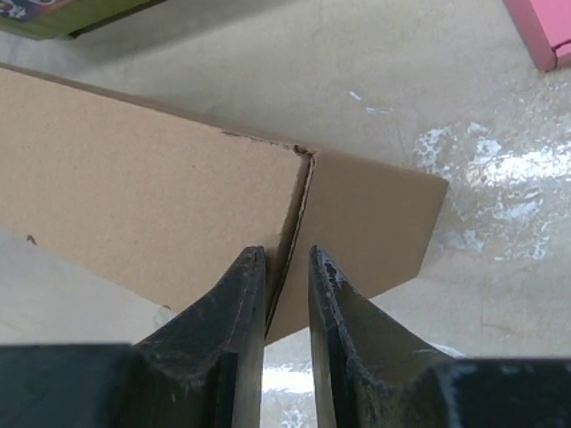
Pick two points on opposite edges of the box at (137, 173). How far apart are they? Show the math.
Real size ≈ 5.9 cm
Edge pixels: (110, 279), (155, 106)
Size in pixels = √((155 − 110)² + (279 − 106)²) = 179 px
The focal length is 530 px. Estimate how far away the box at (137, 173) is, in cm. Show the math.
Distance = focal length × real size ÷ size in pixels = 530 × 5.9 ÷ 179 = 17.5 cm
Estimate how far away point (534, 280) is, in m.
0.28
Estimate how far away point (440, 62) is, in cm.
31.1
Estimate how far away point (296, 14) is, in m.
0.36
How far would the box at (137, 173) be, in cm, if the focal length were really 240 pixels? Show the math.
Distance = focal length × real size ÷ size in pixels = 240 × 5.9 ÷ 179 = 7.9 cm
